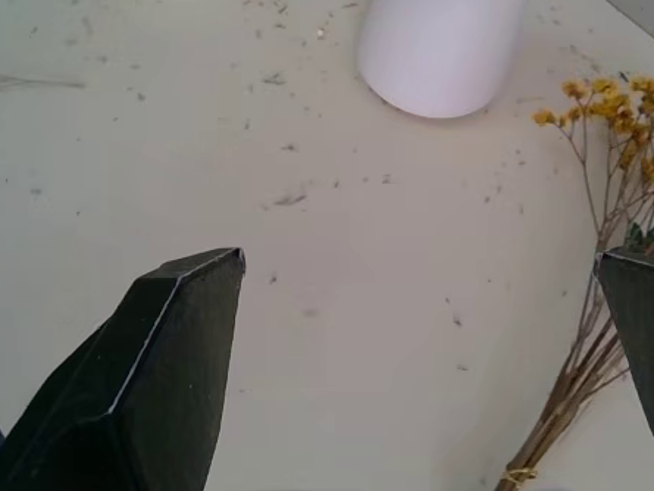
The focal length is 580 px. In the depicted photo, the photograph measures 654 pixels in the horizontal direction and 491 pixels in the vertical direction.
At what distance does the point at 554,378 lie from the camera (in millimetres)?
250

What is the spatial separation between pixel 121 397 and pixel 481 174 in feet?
0.853

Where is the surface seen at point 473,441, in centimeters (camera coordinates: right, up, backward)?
(6.0, -7.9, -23.5)

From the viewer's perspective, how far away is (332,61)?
320 mm

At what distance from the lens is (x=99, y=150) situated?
0.901 feet

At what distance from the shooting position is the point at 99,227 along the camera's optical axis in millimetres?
257

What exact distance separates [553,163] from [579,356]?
10.7 centimetres

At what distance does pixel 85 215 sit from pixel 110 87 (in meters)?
0.073

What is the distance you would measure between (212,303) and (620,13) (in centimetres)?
39.9

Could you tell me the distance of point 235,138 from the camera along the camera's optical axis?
0.288m

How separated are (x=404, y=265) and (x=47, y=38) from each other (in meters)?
0.216

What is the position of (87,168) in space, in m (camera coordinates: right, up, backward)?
(-0.108, 0.035, -0.270)

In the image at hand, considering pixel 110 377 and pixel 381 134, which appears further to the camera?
pixel 381 134

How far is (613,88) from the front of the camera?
33.3 centimetres

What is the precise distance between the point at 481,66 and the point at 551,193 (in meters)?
0.077

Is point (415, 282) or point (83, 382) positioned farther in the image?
point (415, 282)

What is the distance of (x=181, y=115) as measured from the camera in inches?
11.42

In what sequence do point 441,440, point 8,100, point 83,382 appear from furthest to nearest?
1. point 8,100
2. point 441,440
3. point 83,382

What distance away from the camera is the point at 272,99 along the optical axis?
11.90 inches

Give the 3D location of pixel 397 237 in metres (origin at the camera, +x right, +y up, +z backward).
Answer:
(0.034, 0.004, -0.274)

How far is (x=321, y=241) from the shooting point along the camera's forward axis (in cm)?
26.8

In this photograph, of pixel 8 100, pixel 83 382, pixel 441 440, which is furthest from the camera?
pixel 8 100

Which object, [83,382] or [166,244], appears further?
[166,244]
